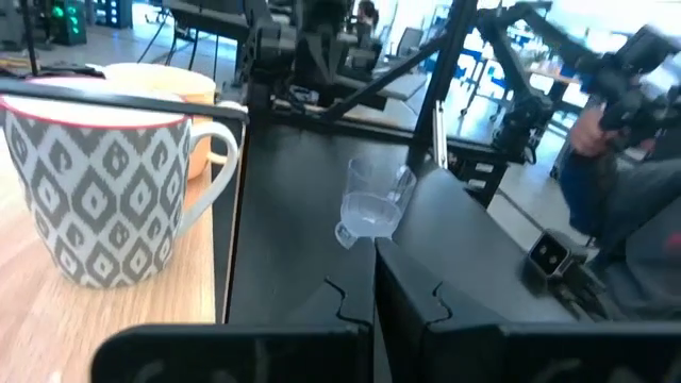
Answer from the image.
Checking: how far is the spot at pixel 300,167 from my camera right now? Somewhere near 0.528 metres.
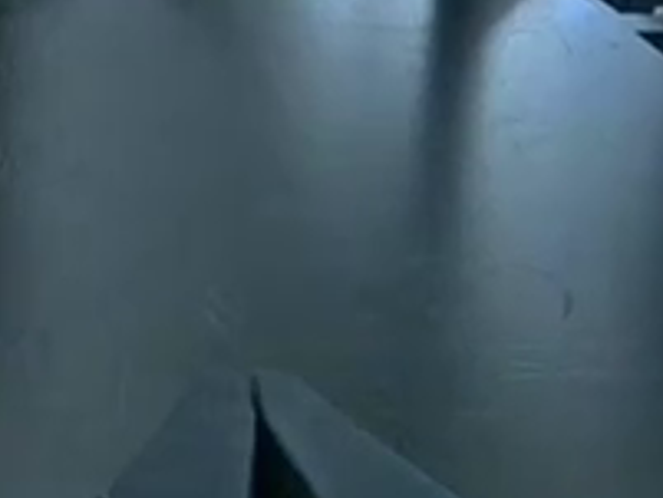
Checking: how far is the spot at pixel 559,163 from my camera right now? Somewhere near 0.457 metres.
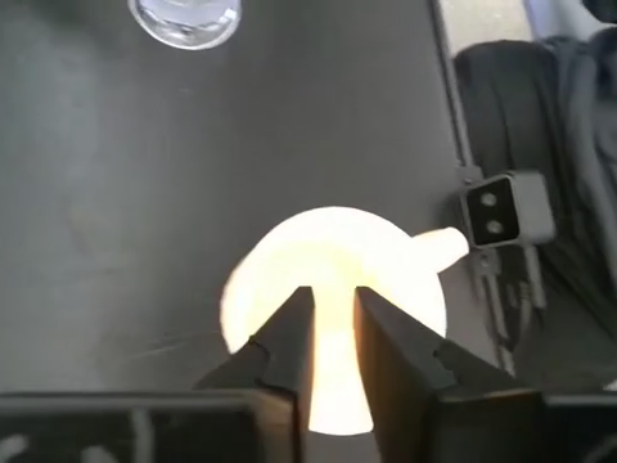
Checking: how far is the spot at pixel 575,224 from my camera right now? Somewhere near 0.611 metres.
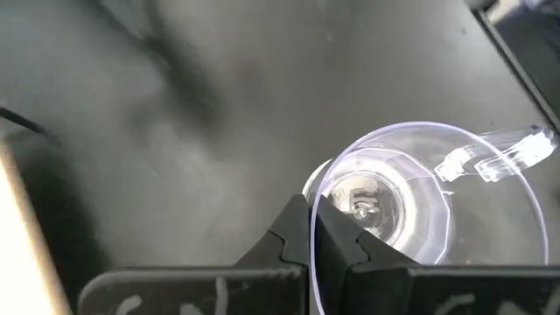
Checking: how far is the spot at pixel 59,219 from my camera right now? Somewhere near 0.207 metres.
